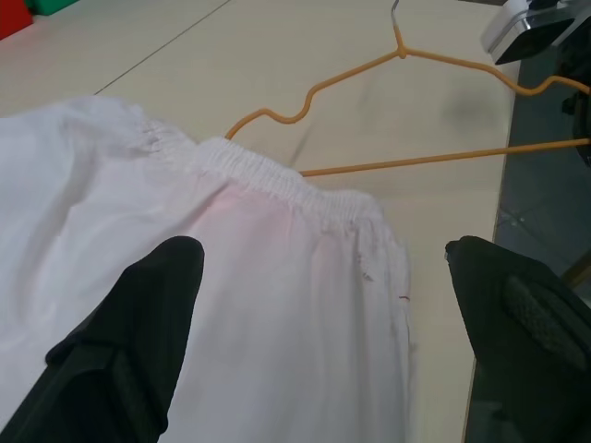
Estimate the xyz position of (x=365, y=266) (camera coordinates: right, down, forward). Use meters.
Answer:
(0.043, 0.026, 0.223)

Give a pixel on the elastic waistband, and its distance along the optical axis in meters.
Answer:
(295,180), 0.262 meters

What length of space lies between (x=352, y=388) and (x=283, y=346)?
4.2 cm

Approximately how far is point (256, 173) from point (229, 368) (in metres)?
0.14

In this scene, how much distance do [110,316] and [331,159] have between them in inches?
9.62

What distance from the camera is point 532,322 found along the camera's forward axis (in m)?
0.07

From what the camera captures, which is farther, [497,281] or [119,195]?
[119,195]

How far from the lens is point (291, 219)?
245 millimetres

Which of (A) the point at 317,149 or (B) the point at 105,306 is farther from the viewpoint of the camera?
(A) the point at 317,149

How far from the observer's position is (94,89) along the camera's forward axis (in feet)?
1.17

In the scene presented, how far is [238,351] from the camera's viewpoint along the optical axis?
19.7cm

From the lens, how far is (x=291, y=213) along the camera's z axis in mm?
247

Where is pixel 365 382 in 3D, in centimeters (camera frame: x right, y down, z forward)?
(3.6, 8.2, 18.6)

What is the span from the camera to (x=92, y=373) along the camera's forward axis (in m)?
0.06

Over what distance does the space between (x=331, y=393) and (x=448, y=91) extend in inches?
11.84

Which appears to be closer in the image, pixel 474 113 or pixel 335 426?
pixel 335 426

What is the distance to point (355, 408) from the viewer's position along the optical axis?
0.588ft

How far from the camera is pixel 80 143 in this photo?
0.977ft
